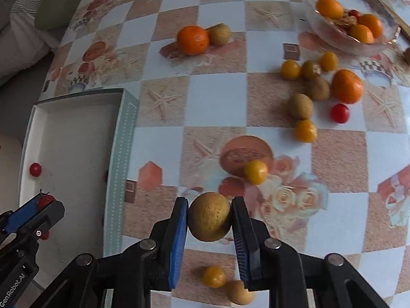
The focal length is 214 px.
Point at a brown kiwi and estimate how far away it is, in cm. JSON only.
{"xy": [209, 216], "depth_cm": 10.2}
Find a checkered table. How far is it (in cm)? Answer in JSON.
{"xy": [213, 101], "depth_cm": 22.6}
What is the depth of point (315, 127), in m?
0.180
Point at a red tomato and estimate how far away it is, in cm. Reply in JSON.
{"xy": [340, 113], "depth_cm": 17.8}
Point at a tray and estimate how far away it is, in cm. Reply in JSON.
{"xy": [74, 129], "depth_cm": 26.5}
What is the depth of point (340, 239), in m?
0.167
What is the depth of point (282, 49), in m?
0.220
